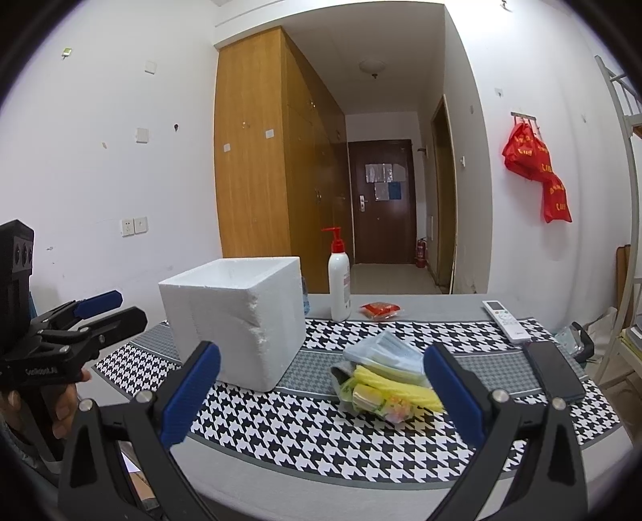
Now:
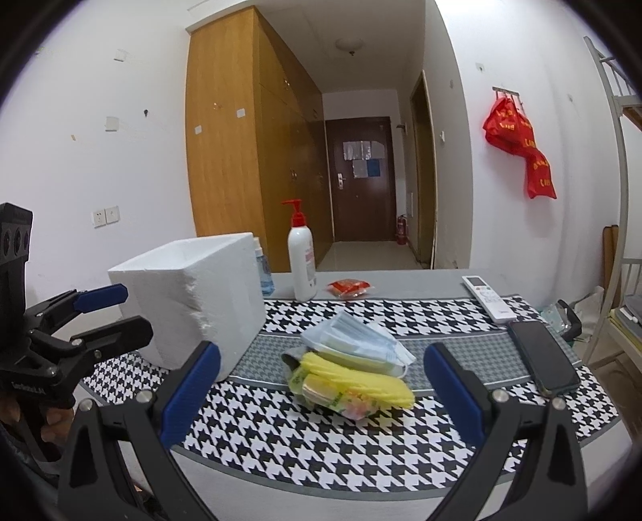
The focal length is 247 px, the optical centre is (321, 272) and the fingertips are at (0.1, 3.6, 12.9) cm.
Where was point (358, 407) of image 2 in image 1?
[398, 412]
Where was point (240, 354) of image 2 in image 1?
[285, 368]
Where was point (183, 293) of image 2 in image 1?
[245, 310]
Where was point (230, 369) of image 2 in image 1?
[276, 381]
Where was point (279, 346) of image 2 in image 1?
[320, 361]
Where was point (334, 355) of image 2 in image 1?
[379, 368]
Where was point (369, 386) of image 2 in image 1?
[410, 393]
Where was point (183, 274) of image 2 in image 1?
[247, 293]
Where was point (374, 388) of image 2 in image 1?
[414, 394]
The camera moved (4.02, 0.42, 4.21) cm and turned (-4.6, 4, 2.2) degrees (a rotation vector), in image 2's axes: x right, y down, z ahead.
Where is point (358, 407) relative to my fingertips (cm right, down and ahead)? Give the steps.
Match in image 1: (398, 412)
Lens distortion: too large to triangulate
Depth ≈ 20.4 cm
Right of the camera ≈ 3.4 cm
Down from the camera ≈ 12.6 cm
Offset = (right, down, depth) − fingertips = (3.4, 12.6, 20.4) − (0.1, 3.6, 12.9) = (3.3, 9.0, 7.5) cm
If I closed now, would that point be between the fingertips? no
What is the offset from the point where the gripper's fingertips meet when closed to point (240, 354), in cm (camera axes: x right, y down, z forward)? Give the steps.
Match in image 1: (285, 368)
Lens distortion: too large to triangulate
Depth ≈ 32.9 cm
Right of the camera ≈ -11.6 cm
Down from the camera ≈ 11.9 cm
Offset = (right, down, depth) − fingertips = (-11.6, 11.9, 32.9) − (0.1, 3.6, 12.9) = (-11.7, 8.3, 20.0) cm
If I closed now, would that point be between the fingertips? no
